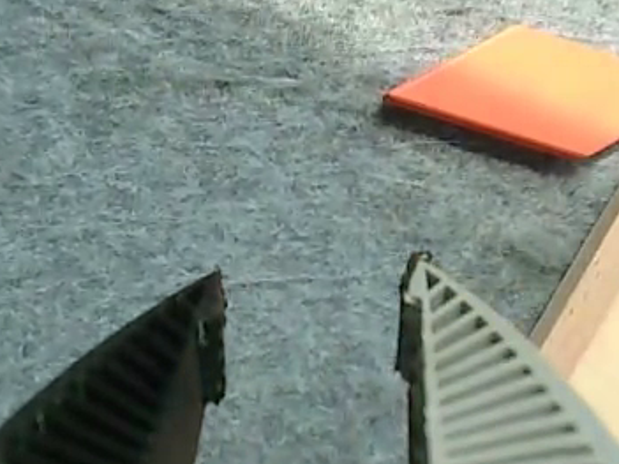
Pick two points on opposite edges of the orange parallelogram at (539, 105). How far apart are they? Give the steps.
Physical size ≈ 2.6 cm
Edges: (527, 146), (561, 37)
Apparent size = √((561 − 527)² + (146 − 37)²) = 114 px
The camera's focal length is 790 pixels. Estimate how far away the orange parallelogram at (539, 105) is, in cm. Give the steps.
Distance from the camera = focal length × physical size / apparent size = 790 × 2.6 / 114 = 18.0 cm
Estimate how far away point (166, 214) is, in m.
0.183
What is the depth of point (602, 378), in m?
0.185
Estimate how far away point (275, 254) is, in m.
0.185
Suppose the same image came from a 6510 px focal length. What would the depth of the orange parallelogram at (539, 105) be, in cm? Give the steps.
Distance from the camera = focal length × physical size / apparent size = 6510 × 2.6 / 114 = 148.5 cm
